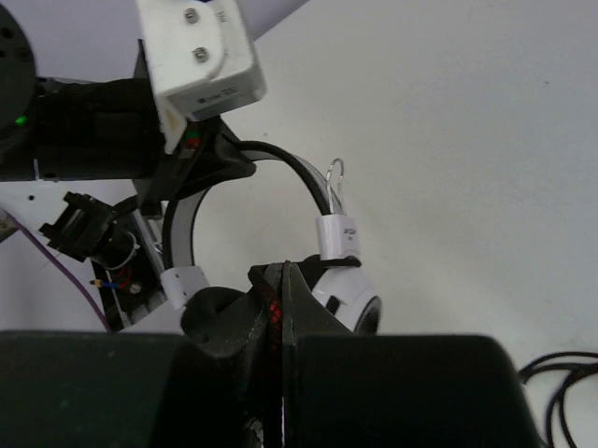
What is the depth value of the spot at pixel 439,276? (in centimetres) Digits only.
41.1
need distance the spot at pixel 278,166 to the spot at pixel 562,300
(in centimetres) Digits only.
39.9
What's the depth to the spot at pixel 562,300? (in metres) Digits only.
0.360
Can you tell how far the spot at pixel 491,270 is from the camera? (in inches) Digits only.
15.6
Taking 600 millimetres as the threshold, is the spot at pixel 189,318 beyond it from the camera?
no
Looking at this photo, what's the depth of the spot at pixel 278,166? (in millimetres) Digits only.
571
